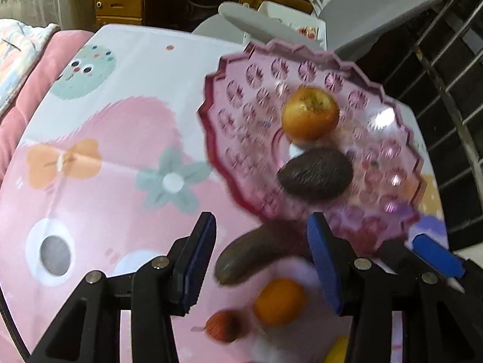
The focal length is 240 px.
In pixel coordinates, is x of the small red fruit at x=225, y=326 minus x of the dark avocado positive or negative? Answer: negative
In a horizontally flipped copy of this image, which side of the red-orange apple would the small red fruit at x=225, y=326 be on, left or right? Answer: right
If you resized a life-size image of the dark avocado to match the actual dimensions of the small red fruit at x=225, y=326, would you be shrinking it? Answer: yes
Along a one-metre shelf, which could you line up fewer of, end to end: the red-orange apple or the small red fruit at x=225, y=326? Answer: the red-orange apple
